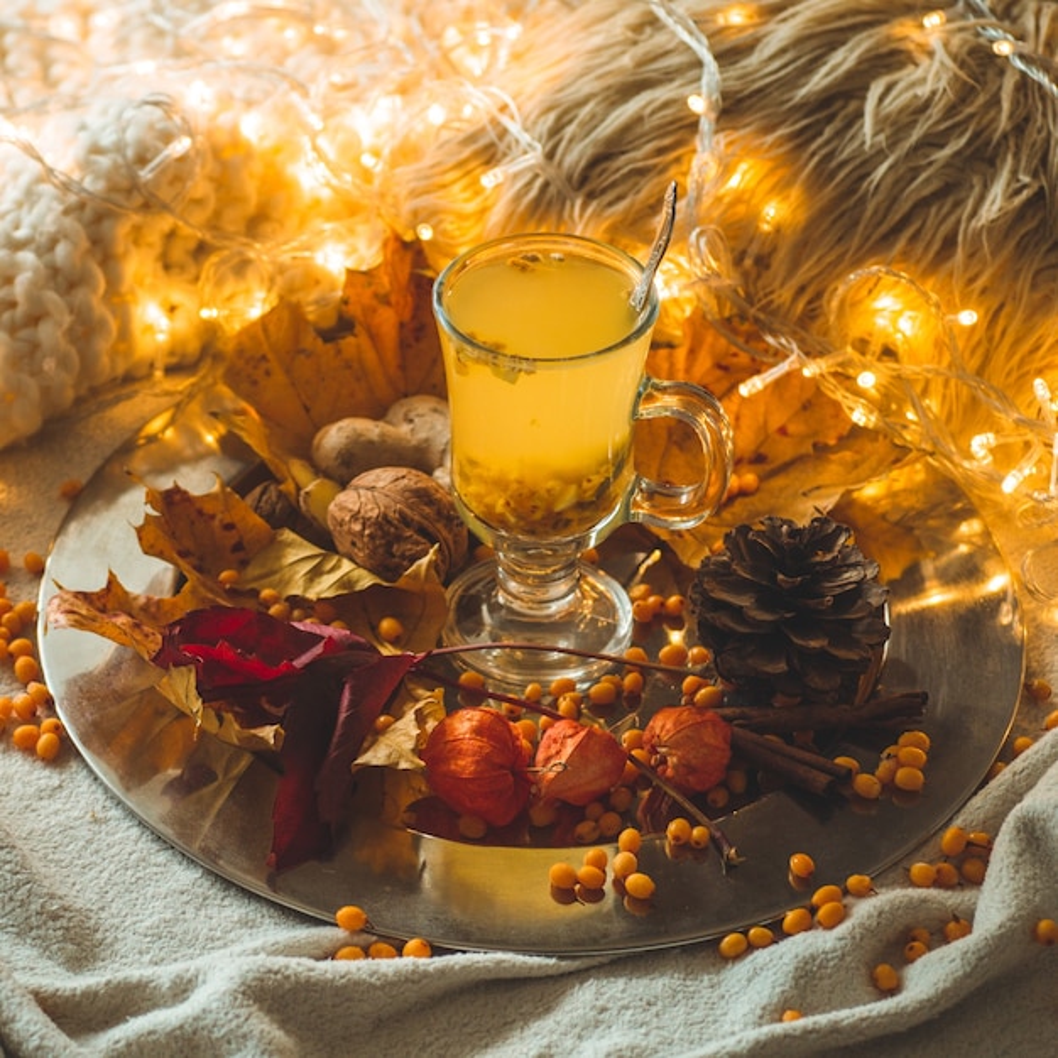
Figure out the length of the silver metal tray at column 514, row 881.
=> 295 mm
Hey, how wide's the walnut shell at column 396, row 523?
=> 39 mm
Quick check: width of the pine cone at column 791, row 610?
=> 64 mm
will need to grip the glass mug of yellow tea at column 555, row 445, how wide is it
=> 90 mm
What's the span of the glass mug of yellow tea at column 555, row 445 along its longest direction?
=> 142 mm
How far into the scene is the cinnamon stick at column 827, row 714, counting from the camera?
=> 735 mm
